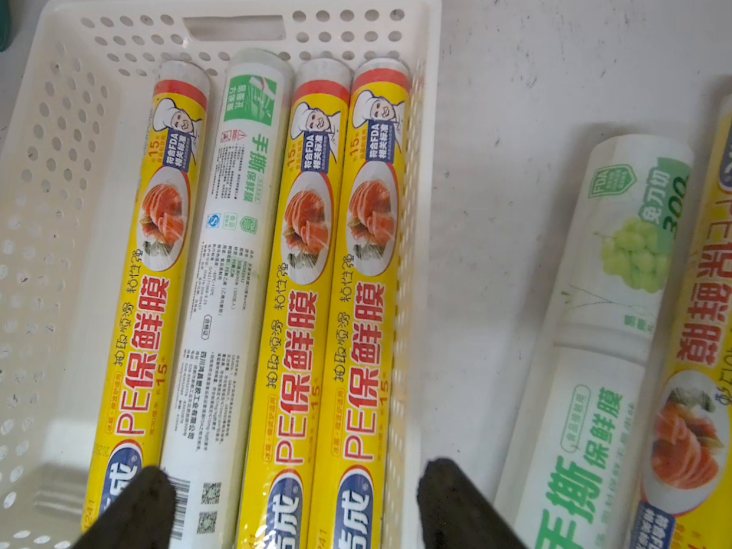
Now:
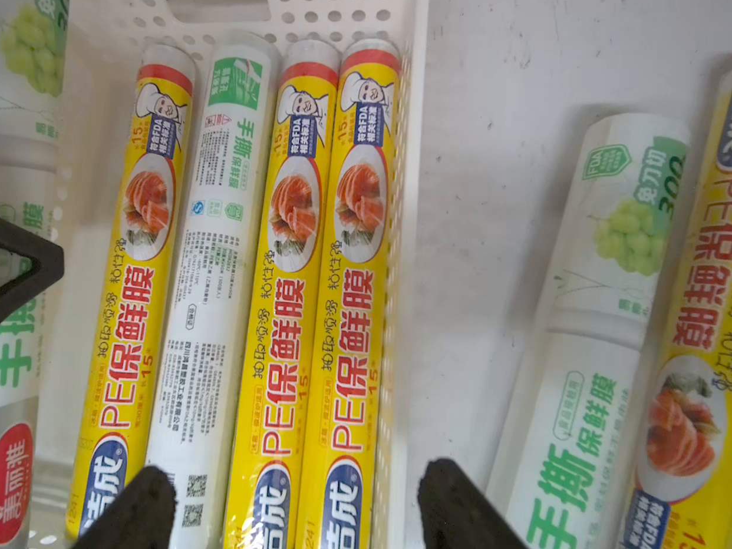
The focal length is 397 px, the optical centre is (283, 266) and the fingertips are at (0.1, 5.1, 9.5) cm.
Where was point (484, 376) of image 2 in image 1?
[492, 388]
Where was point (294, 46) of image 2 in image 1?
[308, 64]
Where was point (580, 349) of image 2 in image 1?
[586, 363]
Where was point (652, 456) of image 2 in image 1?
[657, 469]
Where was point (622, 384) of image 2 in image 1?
[628, 398]
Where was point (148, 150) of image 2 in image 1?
[164, 163]
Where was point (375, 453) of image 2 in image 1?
[386, 463]
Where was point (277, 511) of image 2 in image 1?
[290, 518]
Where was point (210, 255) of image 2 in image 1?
[225, 267]
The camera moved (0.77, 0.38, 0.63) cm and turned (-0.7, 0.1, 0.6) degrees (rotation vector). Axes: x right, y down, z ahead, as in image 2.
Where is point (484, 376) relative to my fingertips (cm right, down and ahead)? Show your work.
In image 1: (492, 388)
Lens distortion: small
Corrected for the turn = (492, 388) rotated by (0.7, -0.1, -0.6) degrees = (492, 380)
Shift in x = 492 - 484 = 8 px, too small to triangulate
Depth by eye ≈ 24.3 cm
Right of the camera ≈ 12.3 cm
Down from the camera ≈ 6.3 cm
Offset = (right, down, depth) - fingertips = (12.3, 6.3, 24.3) - (0.1, 5.1, 9.5) = (12.2, 1.2, 14.8) cm
Between the fingers? no
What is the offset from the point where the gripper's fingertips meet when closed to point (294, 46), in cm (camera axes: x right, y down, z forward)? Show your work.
In image 1: (308, 64)
Lens distortion: small, but non-square pixels can throw off triangulation
Depth by eye ≈ 26.7 cm
Right of the camera ≈ 0.8 cm
Down from the camera ≈ -13.8 cm
Offset = (right, down, depth) - fingertips = (0.8, -13.8, 26.7) - (0.1, 5.1, 9.5) = (0.7, -18.9, 17.2) cm
Between the fingers? no
